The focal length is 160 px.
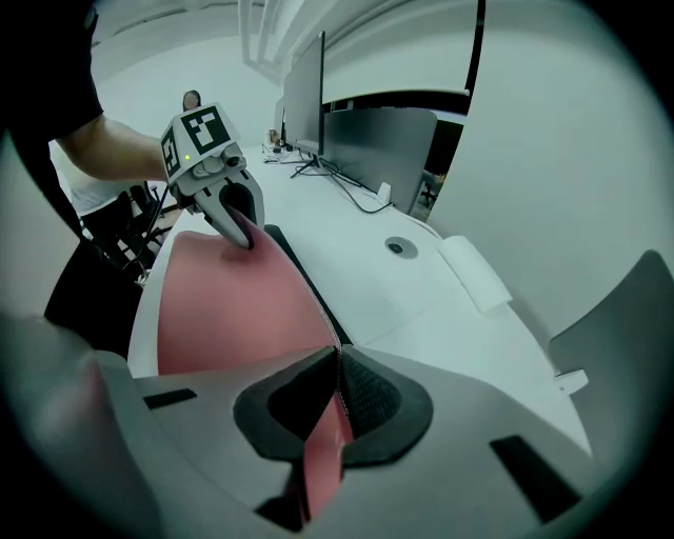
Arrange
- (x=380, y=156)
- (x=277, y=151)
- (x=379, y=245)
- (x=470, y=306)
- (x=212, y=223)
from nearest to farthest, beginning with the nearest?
(x=212, y=223)
(x=470, y=306)
(x=379, y=245)
(x=380, y=156)
(x=277, y=151)

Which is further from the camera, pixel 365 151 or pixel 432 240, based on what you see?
pixel 365 151

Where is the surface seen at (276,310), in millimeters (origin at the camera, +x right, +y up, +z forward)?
(-67, -45, 162)

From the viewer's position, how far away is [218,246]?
203 mm

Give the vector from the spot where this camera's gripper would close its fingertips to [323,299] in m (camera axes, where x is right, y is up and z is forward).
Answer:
(-0.013, 0.012, 0.098)

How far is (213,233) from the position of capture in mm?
293

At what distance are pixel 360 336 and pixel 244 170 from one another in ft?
0.927

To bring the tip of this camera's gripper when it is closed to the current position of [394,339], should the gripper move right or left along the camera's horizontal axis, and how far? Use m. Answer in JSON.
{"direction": "right", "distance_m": 0.072}

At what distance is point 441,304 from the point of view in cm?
21.0

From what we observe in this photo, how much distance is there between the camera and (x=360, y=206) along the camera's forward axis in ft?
1.267

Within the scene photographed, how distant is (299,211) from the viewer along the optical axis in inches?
14.42

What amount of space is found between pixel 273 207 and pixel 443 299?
416 mm

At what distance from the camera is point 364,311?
0.197 m

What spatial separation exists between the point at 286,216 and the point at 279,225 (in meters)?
0.043

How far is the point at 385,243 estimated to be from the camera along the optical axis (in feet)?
0.983

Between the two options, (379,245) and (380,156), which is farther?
(380,156)

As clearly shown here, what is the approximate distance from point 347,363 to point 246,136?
2843 mm

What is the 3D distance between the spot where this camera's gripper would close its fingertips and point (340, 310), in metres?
0.089

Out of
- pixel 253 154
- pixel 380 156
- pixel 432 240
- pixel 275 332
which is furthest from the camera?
pixel 253 154

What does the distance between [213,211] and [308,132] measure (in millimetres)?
471

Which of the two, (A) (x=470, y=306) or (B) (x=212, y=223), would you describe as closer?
(B) (x=212, y=223)

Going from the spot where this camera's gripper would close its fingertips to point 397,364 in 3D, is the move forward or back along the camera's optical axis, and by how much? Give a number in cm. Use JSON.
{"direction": "back", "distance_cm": 2.8}

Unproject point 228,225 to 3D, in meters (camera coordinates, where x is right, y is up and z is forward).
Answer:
(-0.147, 0.056, 0.182)

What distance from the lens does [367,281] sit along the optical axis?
23.1 centimetres

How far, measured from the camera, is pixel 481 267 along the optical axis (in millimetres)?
221

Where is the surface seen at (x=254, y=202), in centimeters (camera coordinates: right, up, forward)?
(-12.7, 9.9, 21.3)

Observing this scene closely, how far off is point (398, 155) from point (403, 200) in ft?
0.377
